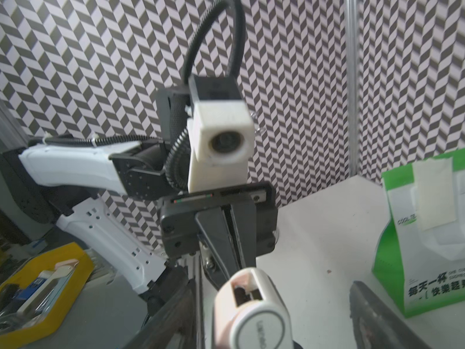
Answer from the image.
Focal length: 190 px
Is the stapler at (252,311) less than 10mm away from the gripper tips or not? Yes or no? No.
